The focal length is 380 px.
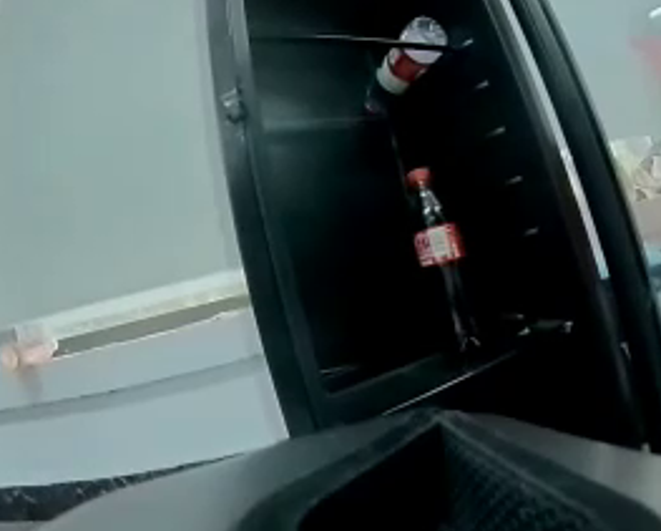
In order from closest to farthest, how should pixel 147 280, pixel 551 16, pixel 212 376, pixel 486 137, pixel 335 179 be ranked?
pixel 551 16 < pixel 486 137 < pixel 335 179 < pixel 212 376 < pixel 147 280

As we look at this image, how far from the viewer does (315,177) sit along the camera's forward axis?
2.056 feet

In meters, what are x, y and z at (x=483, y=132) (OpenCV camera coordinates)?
(0.216, -0.193, 0.491)

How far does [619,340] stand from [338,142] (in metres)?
0.529

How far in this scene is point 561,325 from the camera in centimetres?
42.9

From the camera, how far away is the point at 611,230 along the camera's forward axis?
1.181 feet

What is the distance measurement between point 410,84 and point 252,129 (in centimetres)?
40.1

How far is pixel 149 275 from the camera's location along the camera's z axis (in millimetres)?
1140

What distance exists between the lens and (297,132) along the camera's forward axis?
62.8 centimetres

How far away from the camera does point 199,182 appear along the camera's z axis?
1.153m

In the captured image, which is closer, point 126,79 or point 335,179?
point 335,179

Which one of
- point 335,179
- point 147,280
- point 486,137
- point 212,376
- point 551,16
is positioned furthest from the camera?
point 147,280

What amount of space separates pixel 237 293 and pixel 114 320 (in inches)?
15.50

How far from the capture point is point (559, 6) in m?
0.407

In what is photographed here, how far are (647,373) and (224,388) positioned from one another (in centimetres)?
82.5

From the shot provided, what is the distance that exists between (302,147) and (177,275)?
691 millimetres

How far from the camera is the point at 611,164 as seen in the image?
1.165ft

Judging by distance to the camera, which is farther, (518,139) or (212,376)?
(212,376)

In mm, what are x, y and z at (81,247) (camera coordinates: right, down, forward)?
(-779, -39, 1143)

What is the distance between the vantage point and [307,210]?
24.49 inches

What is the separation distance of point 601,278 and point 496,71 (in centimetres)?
31.7

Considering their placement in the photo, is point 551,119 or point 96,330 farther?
point 96,330

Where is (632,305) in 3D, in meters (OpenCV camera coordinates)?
(0.351, 0.058, 0.358)
